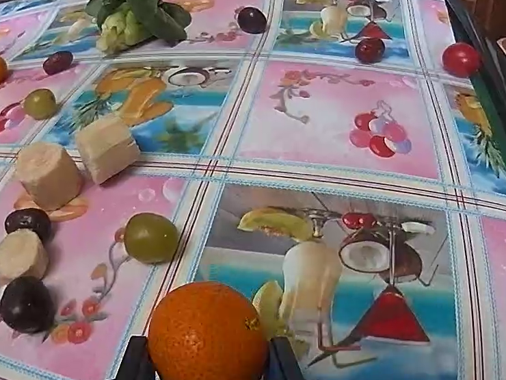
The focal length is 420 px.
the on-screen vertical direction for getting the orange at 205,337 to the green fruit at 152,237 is up
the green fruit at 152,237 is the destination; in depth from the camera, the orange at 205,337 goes farther
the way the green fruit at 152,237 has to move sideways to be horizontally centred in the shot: right.
